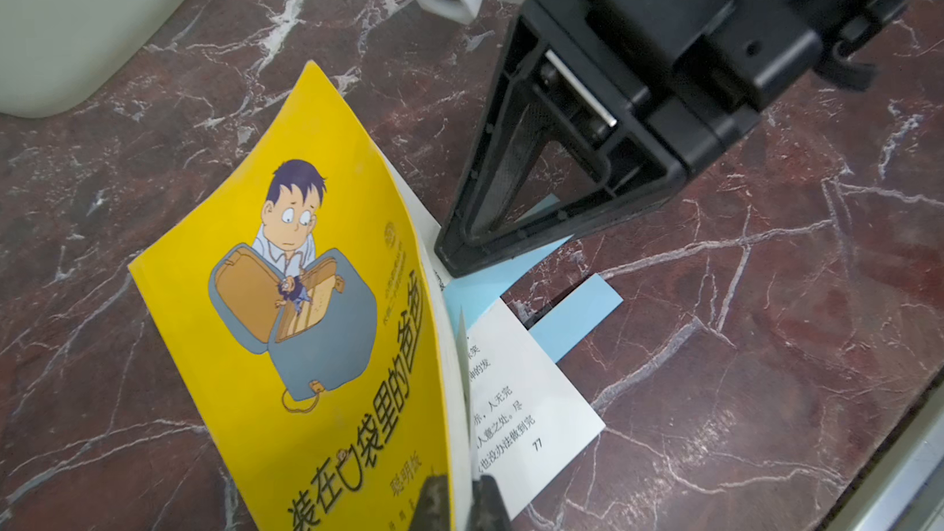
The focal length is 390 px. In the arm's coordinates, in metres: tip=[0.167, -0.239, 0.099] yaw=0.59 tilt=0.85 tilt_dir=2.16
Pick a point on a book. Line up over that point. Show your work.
Book: pixel (312, 298)
Spot straight below the gripper: (456, 464)
Offset right in the picture ≈ -0.070 m
Offset up in the picture ≈ 0.071 m
Picture right, in the arm's axes = (cos(yaw), sin(yaw)) = (cos(0.59), sin(0.59)) = (0.831, 0.556)
Picture up, in the arm's axes = (-sin(yaw), cos(yaw)) = (-0.556, 0.831)
Move = offset right * picture right + offset up * picture up = -0.070 * (0.831, 0.556) + 0.071 * (-0.556, 0.831) = (-0.098, 0.020) m
Goal = tip + move = (0.167, -0.239) + (-0.098, 0.020) = (0.069, -0.219) m
Distance to move = sqrt((-0.098)^2 + 0.020^2) = 0.100 m
Lined up before the move (within 0.02 m)? 0.100 >= 0.02, so no
